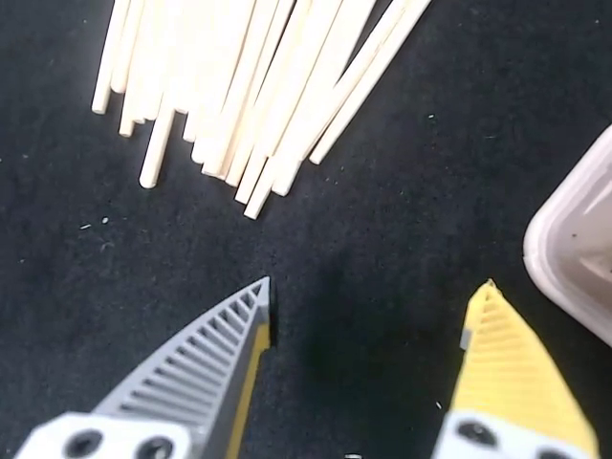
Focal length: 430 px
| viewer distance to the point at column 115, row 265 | 19.4 cm. |
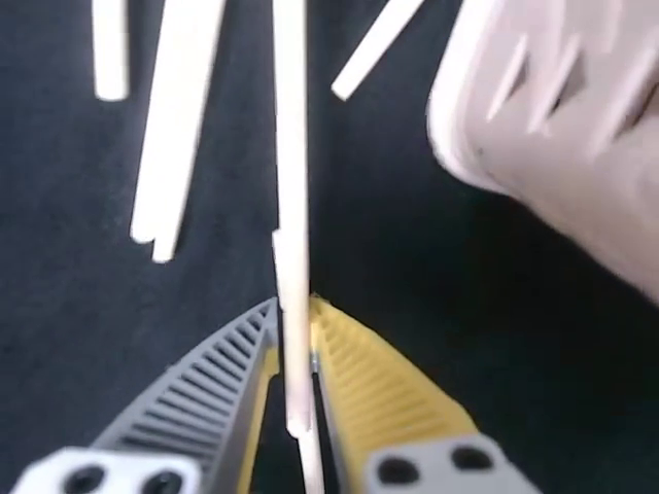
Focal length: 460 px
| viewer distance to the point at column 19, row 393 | 15.1 cm. |
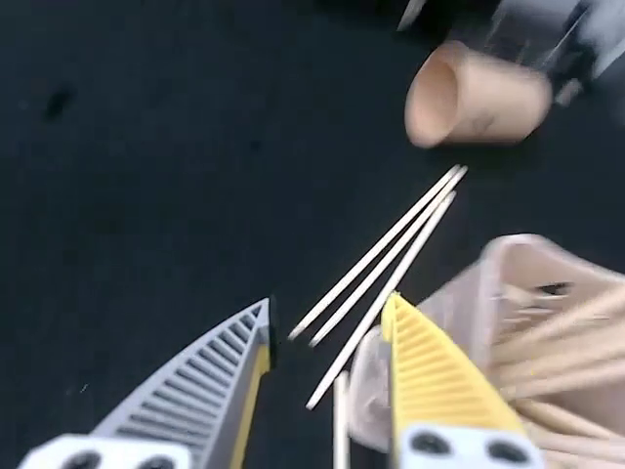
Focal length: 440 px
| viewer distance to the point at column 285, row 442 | 25.8 cm. |
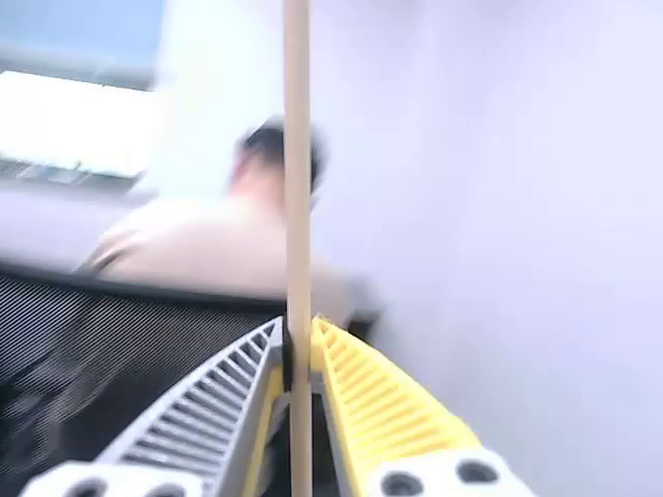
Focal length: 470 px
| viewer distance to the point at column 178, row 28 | 169.8 cm. |
